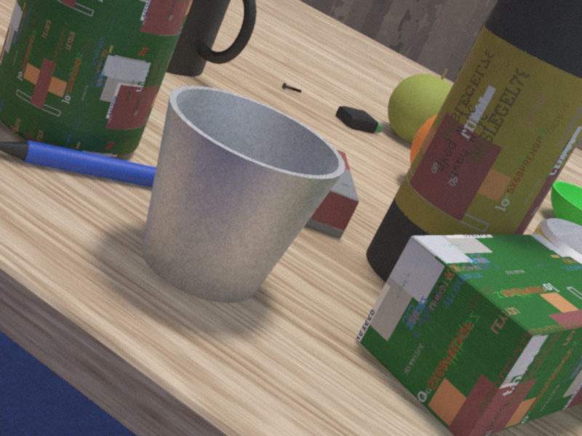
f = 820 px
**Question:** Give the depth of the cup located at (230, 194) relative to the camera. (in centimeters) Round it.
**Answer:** It's about 34 cm away.

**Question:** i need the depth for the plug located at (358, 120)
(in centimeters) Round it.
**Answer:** The depth is 73 cm.

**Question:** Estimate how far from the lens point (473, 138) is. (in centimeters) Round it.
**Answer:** Depth: 44 cm.

